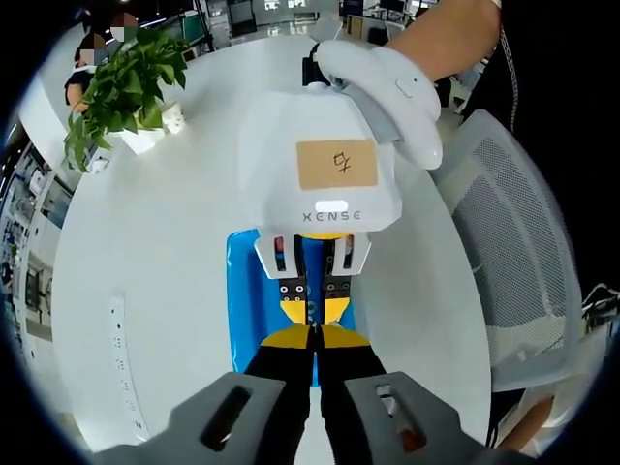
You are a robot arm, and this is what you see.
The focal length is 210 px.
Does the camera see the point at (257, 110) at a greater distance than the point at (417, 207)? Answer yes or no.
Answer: no
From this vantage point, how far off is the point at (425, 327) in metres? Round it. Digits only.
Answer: 0.21
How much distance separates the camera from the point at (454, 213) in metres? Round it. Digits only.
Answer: 0.30
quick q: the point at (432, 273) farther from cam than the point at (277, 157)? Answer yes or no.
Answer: yes
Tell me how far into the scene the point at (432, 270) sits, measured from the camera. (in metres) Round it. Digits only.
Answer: 0.24
